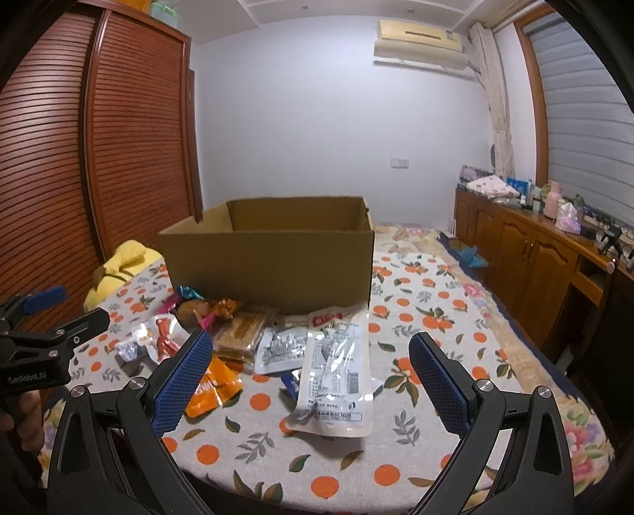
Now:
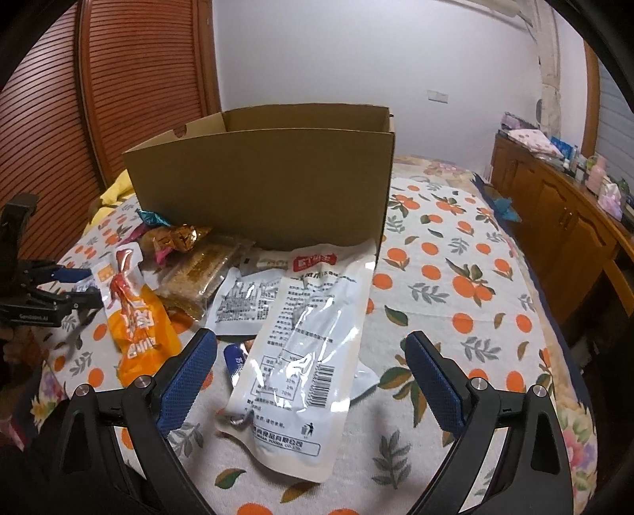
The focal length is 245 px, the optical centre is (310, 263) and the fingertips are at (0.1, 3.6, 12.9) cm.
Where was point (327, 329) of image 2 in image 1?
[349, 353]
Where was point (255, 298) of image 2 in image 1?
[293, 344]
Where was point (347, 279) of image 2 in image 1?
[354, 325]
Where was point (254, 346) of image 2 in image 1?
[303, 371]
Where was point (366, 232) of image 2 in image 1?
[359, 297]
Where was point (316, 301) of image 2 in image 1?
[338, 339]
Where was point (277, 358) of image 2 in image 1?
[322, 373]
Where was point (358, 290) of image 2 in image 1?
[361, 331]
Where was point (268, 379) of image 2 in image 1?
[320, 384]
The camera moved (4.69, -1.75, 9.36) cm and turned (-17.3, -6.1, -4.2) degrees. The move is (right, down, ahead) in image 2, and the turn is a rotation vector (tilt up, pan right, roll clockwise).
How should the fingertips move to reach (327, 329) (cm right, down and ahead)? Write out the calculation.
In image 1: (349, 353)
Lens distortion: too large to triangulate
Depth ≈ 13.9 cm
Right of the camera ≈ 1.0 cm
Down from the camera ≈ 3.9 cm
From the fingertips = (right, down, depth) - fingertips = (1.0, 3.9, 13.9) - (0.1, 3.6, 12.9) = (0.9, 0.3, 1.0) cm
Would closing now pinch that exact spot? maybe
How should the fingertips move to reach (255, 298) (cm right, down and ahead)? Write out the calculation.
In image 1: (293, 344)
Lens distortion: small
With the camera's turn undone = (293, 344) rotated by (17.3, 6.1, 4.2) degrees = (317, 267)
Shift in x = 317 - 255 = 62 px
Pixels from centre = 317 - 310 = 7 px
Depth = (focal length * move right - pixels from centre * move ahead) / shift = (245 * 4.69 - 7 * 9.36) / 62 = (1149.05 - 65.52) / 62 = 1083.53 / 62 = 17.5 cm
Right of the camera = (x - centre x) * depth / focal length = (255 - 310) * 17.5 / 245 = -3.9 cm
Down from the camera = (y - centre y) * depth / focal length = (298 - 263) * 17.5 / 245 = 2.5 cm
From the fingertips = (right, down, depth) - fingertips = (-3.9, 2.5, 17.5) - (0.1, 3.6, 12.9) = (-4.0, -1.1, 4.6) cm
Would closing now pinch that exact spot? no
